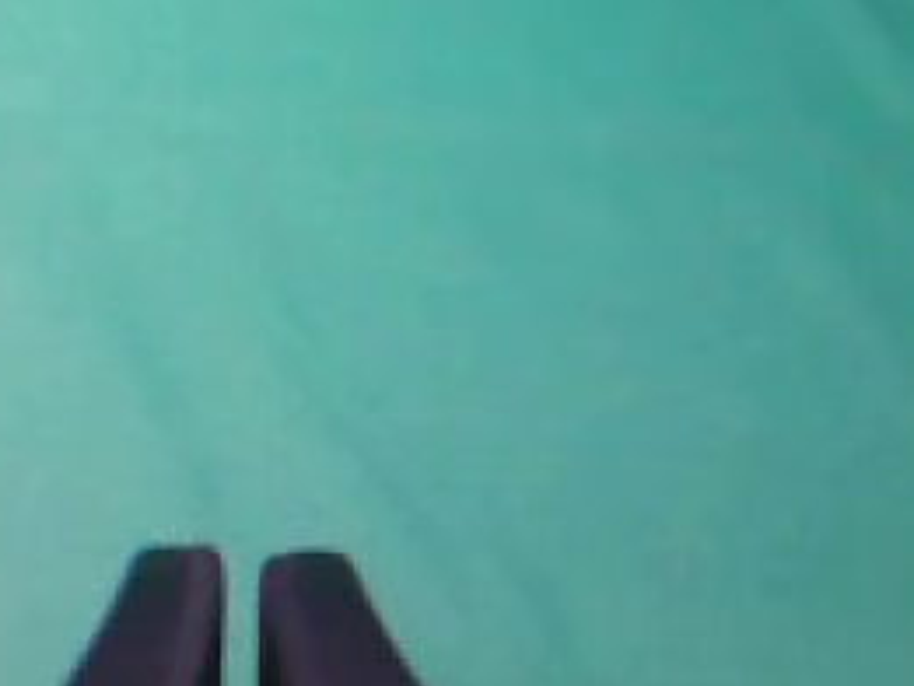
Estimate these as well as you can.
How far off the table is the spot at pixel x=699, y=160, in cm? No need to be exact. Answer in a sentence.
Its height is 0 centimetres.
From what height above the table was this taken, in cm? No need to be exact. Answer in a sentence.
The camera is at 23 centimetres.
